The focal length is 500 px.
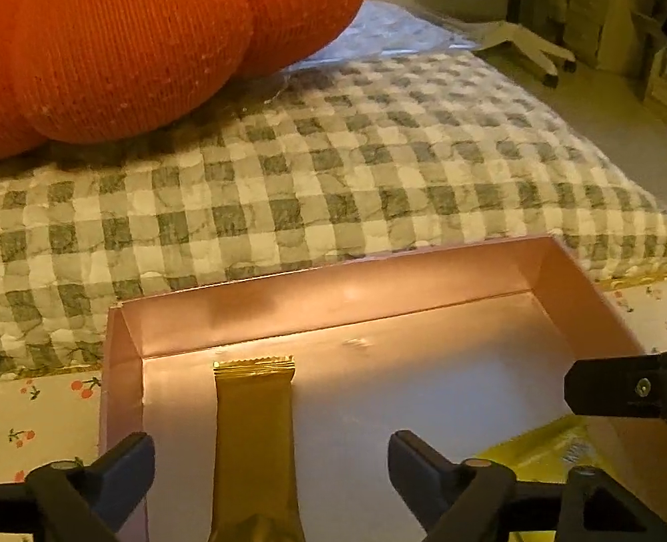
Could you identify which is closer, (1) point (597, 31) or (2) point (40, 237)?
(2) point (40, 237)

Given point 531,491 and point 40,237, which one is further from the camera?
point 40,237

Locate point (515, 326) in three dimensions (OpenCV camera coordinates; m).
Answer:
(0.110, 0.031, 0.283)

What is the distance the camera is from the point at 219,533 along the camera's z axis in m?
0.18

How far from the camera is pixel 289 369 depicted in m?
0.24

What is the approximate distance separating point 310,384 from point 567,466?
135 mm

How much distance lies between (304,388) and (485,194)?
0.521 feet

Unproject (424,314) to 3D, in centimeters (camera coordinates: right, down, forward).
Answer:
(5.4, 2.4, 28.7)

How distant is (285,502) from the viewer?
191mm

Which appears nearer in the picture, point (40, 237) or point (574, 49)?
point (40, 237)

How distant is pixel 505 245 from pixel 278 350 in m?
0.14

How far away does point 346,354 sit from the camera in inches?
10.46

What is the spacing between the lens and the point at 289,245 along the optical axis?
266 mm

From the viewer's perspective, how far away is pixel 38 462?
0.21 m

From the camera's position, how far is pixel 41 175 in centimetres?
26.3

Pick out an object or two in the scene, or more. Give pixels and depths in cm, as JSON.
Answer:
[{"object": "pink box", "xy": [342, 298], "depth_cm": 26.8}, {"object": "gold snack bar", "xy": [255, 458], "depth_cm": 20.7}]

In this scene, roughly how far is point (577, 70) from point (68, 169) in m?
2.07

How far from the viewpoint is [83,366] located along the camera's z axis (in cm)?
25.3
